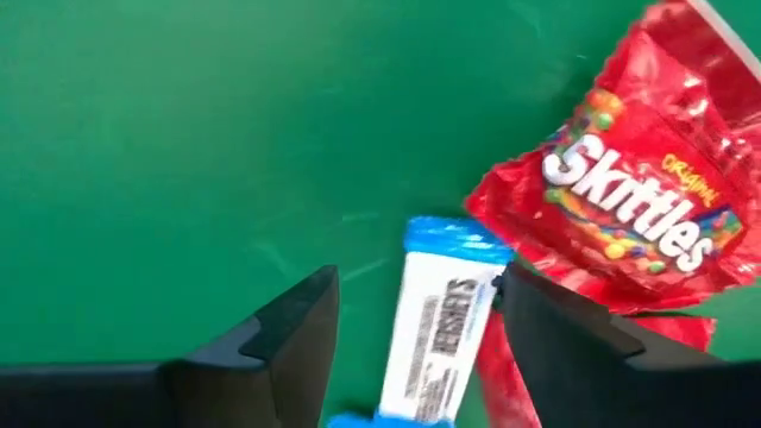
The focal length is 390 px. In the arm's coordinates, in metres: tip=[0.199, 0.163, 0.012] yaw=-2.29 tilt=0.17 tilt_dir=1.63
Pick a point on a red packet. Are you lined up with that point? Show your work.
Red packet: at (629, 214)
Going straight down, the gripper lands at: (424, 266)
Offset right in the image ≈ 0.050 m
Offset up in the image ≈ 0.021 m
Image right, in the arm's axes = (cos(yaw), sin(yaw)) = (cos(-2.29), sin(-2.29)) = (-0.659, -0.752)
Image up, in the arm's axes = (-sin(yaw), cos(yaw)) = (0.752, -0.659)
Move = offset right × image right + offset up × image up = 0.050 × (-0.659, -0.752) + 0.021 × (0.752, -0.659) = (-0.017, -0.051) m
Goal = tip + move = (0.199, 0.163) + (-0.017, -0.051) = (0.182, 0.112) m
Length of the move = √((-0.017)² + (-0.051)²) = 0.054 m
Lined up (within 0.02 m)? 0.054 ≥ 0.02, so no
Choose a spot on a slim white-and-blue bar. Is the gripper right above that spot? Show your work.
Slim white-and-blue bar: at (439, 321)
Going straight down, the gripper lands at: (424, 266)
Offset right in the image ≈ 0.005 m
Offset up in the image ≈ -0.021 m
Image right, in the arm's axes = (cos(yaw), sin(yaw)) = (cos(-2.29), sin(-2.29)) = (-0.659, -0.752)
Image up, in the arm's axes = (-sin(yaw), cos(yaw)) = (0.752, -0.659)
Move = offset right × image right + offset up × image up = 0.005 × (-0.659, -0.752) + (-0.021) × (0.752, -0.659) = (-0.019, 0.010) m
Goal = tip + move = (0.199, 0.163) + (-0.019, 0.010) = (0.180, 0.173) m
Length of the move = √((-0.019)² + 0.010²) = 0.021 m
Lined up (within 0.02 m)? 0.021 ≥ 0.02, so no
